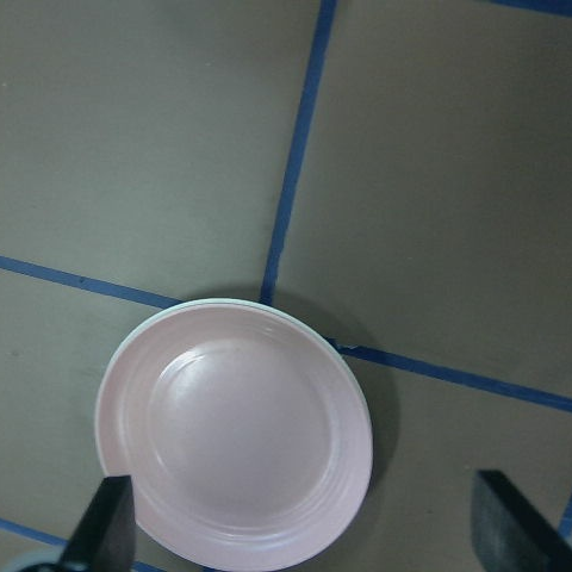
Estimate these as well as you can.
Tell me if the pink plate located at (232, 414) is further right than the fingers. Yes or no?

No

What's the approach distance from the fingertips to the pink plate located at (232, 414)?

Around 25.2 centimeters to go.

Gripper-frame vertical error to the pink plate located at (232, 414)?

You'd move 6.7 centimeters down.

